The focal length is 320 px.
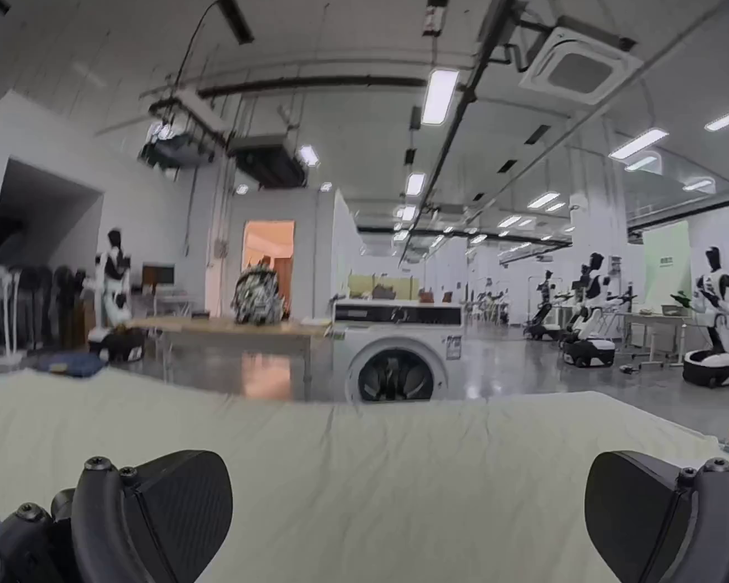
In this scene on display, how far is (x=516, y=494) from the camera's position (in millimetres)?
382

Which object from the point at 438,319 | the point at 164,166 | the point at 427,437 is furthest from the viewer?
the point at 164,166

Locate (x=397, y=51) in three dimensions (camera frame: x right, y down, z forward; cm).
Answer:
(37.4, -370.2, 397.0)

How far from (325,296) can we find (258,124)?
4504mm

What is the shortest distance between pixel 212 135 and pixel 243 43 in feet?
5.727

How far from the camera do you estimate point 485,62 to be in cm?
287.2

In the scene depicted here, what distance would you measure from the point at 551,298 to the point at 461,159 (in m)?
4.637

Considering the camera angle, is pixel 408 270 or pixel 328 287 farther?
pixel 408 270

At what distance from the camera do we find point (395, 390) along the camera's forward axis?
5.081 feet

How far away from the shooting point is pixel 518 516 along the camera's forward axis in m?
0.332

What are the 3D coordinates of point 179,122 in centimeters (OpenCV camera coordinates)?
(-351.6, -307.6, 473.8)

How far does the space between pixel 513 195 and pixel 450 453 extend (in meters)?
8.695

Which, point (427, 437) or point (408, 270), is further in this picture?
point (408, 270)

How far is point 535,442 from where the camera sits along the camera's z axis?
1.800 feet

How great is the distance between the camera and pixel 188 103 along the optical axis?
136.91 inches

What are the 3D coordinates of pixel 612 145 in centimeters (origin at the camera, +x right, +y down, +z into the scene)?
(549.4, -344.6, 517.5)

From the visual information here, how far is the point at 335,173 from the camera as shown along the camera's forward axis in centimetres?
848.4

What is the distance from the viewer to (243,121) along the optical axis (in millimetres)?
5925

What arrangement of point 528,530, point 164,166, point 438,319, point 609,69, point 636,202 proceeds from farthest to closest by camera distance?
point 636,202, point 164,166, point 609,69, point 438,319, point 528,530

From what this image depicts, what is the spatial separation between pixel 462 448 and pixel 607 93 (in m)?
3.991

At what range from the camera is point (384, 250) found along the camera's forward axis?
26.975ft

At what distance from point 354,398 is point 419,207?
711.2cm

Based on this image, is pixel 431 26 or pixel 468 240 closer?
pixel 431 26
